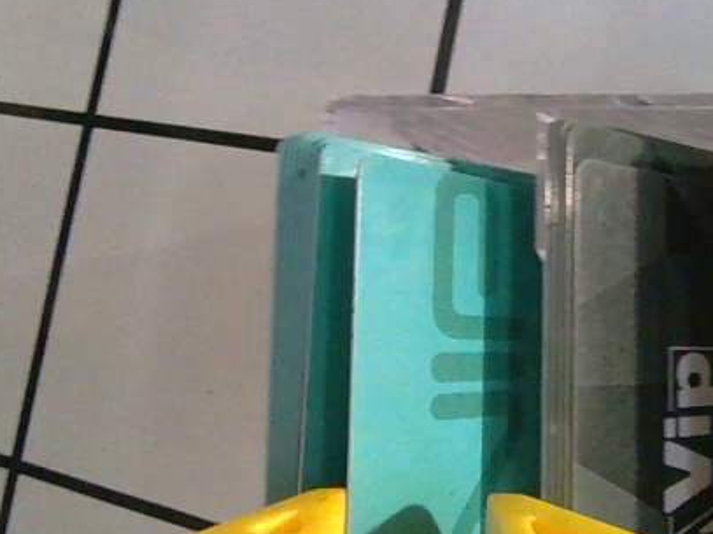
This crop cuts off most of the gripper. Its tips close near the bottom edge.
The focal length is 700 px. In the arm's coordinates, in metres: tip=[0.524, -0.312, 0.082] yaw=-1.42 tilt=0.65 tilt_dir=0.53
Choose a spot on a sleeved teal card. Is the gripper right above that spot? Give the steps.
Sleeved teal card: pixel (442, 429)
Going straight down, the gripper lands at: (417, 527)
Offset right in the picture ~ 0.003 m
Offset up in the picture ~ 0.013 m
Picture right, in the arm's axes = (cos(yaw), sin(yaw)) = (cos(-1.42), sin(-1.42)) = (0.150, -0.989)
Picture up, in the arm's axes = (-sin(yaw), cos(yaw)) = (0.989, 0.150)
Move = offset right * picture right + offset up * picture up = 0.003 * (0.150, -0.989) + 0.013 * (0.989, 0.150) = (0.013, -0.001) m
New position = tip + move = (0.524, -0.312) + (0.013, -0.001) = (0.537, -0.313) m
Length of the move = sqrt(0.013**2 + (-0.001)**2) = 0.013 m
Lined up (within 0.02 m)? 0.013 < 0.02, so yes
